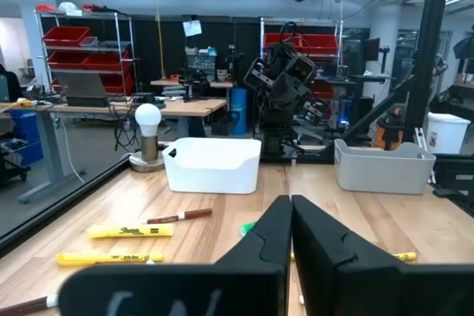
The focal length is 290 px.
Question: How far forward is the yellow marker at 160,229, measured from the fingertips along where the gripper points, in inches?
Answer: roughly 10.8 in

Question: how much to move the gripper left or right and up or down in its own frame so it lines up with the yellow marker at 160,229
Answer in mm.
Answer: left 174 mm and down 191 mm

